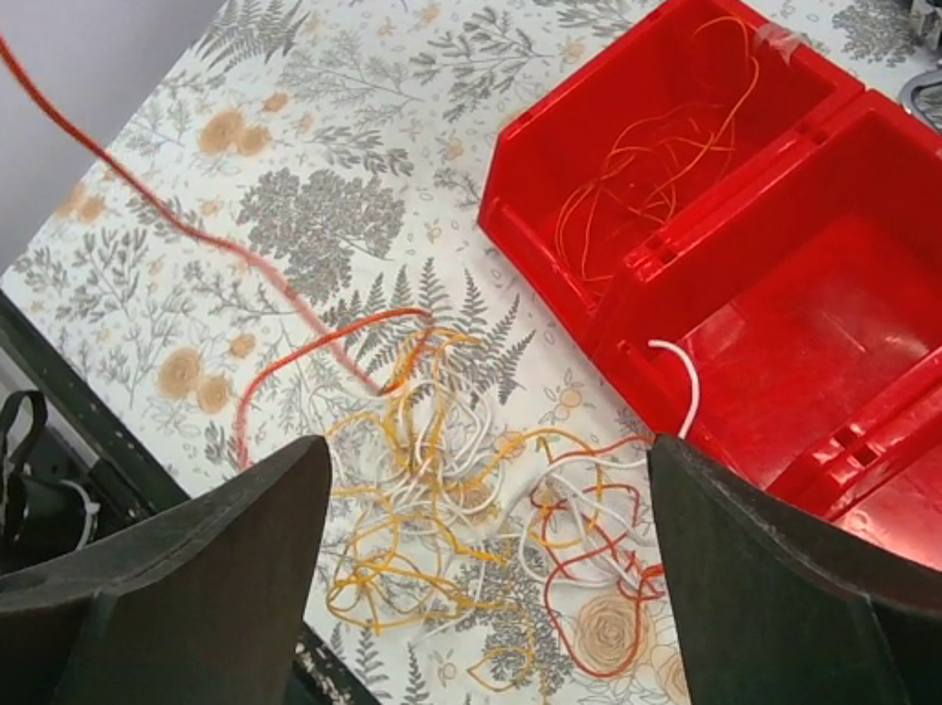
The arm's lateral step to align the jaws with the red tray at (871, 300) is 19.6 centimeters to the right.
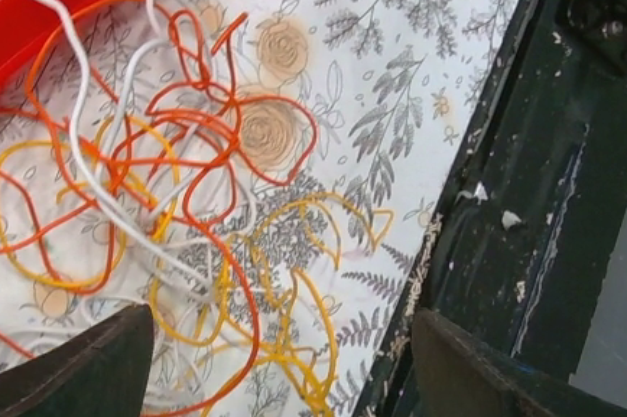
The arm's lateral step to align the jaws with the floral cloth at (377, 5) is 4.7 centimeters to the right.
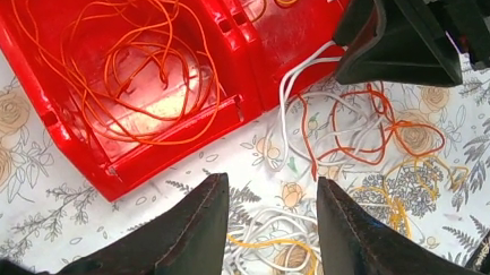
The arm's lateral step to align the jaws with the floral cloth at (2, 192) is 18.7 centimeters to the left.
